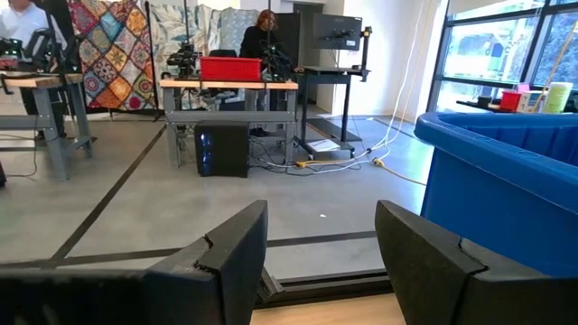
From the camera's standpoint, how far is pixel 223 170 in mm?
2734

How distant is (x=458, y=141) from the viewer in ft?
0.62

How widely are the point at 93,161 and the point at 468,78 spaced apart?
17.283 ft

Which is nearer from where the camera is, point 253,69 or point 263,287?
point 263,287

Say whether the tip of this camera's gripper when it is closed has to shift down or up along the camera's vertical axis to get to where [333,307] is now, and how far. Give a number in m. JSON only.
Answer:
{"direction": "down", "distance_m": 0.130}

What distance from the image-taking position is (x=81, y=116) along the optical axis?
287.6 cm

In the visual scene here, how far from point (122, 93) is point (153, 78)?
1.938 feet

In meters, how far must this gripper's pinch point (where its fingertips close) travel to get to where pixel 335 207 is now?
2.23

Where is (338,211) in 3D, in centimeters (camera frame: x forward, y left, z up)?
(222.6, -35.4, -35.1)

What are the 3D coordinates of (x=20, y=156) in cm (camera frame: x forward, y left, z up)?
(274.3, 257.7, 8.5)

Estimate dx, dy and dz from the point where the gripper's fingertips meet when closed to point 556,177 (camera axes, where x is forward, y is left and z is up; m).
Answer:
(0.020, -0.109, 0.014)

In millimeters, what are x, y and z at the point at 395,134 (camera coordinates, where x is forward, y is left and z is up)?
(4597, -1629, 482)

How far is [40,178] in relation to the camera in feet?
8.15

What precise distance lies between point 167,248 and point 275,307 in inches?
62.42

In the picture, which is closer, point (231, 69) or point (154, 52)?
point (231, 69)

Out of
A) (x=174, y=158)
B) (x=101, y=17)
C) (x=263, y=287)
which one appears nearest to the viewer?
(x=263, y=287)

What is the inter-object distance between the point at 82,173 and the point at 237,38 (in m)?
3.27

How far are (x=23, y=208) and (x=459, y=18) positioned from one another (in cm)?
588.8

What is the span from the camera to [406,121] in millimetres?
5380

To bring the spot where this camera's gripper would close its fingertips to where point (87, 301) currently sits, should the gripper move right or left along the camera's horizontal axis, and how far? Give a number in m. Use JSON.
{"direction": "left", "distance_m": 0.035}

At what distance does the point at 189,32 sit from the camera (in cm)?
460.2

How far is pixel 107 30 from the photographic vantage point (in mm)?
4437

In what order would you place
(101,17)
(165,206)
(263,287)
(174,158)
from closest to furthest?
(263,287), (165,206), (174,158), (101,17)

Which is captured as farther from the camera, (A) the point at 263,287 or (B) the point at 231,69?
(B) the point at 231,69

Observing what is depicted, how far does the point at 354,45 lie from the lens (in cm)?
306.5

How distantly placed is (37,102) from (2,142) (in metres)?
0.75

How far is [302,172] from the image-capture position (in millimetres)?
2965
